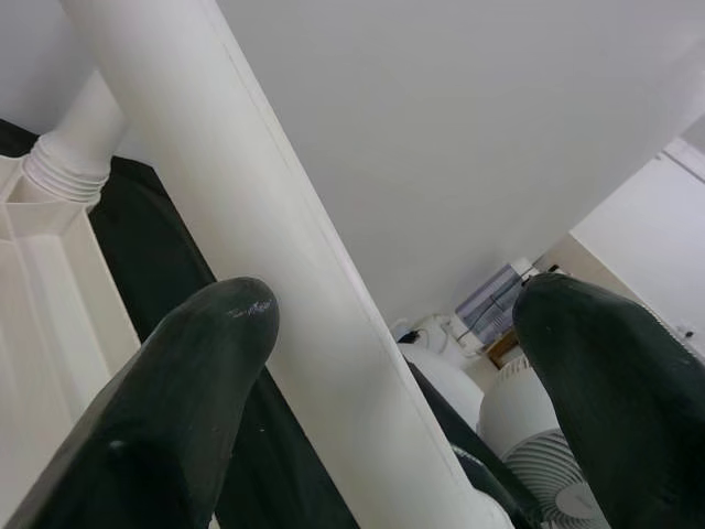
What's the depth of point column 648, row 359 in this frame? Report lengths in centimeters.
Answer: ~6.4 cm
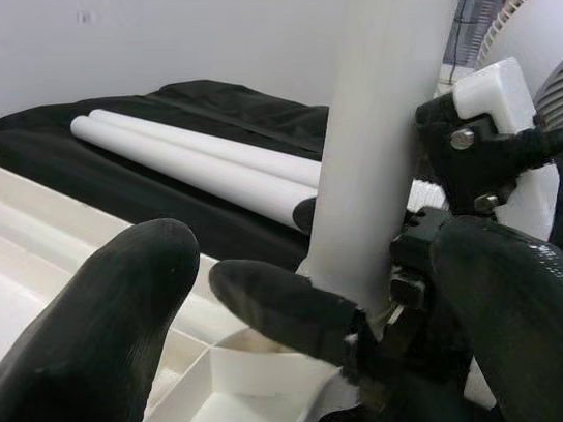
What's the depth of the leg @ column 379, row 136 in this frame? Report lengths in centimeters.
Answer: ~17.9 cm
